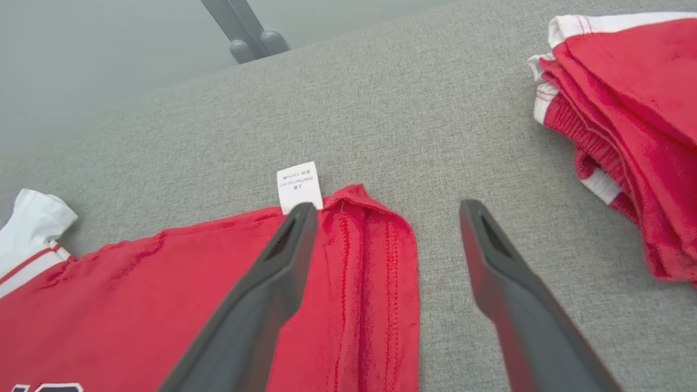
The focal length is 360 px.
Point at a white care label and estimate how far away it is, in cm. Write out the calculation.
Position in the image: (299, 186)
Endpoints: (278, 193), (319, 184)
Size in pixels = √((319 − 278)² + (193 − 184)²) = 42 px
Physical size ≈ 2.8 cm
Depth = focal length × physical size ÷ size in pixels = 360 × 2.8 ÷ 42 = 24.0 cm
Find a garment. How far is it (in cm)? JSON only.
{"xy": [688, 96], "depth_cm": 16.2}
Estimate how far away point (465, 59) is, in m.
0.288
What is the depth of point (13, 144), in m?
0.449
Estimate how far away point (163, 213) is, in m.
0.280
